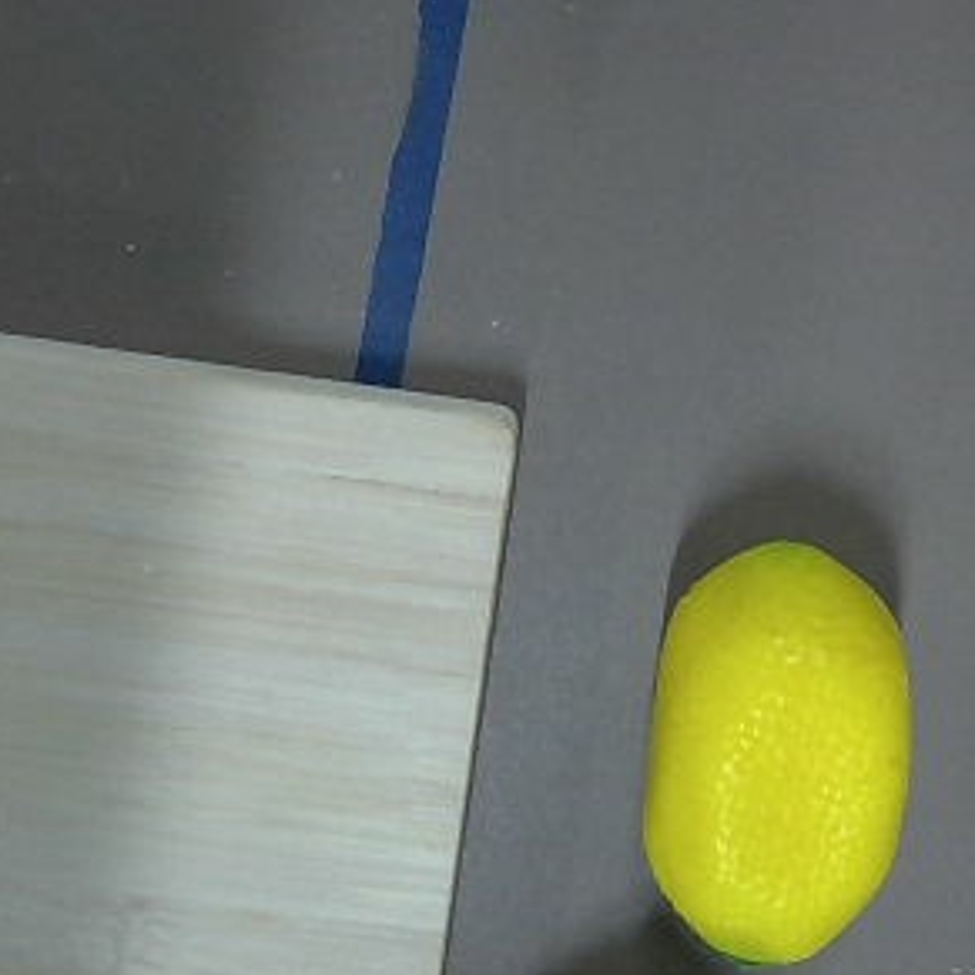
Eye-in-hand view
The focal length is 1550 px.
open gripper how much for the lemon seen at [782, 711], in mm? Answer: 50 mm.
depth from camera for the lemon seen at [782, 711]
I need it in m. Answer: 0.300 m.
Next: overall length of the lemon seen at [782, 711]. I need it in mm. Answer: 82 mm.
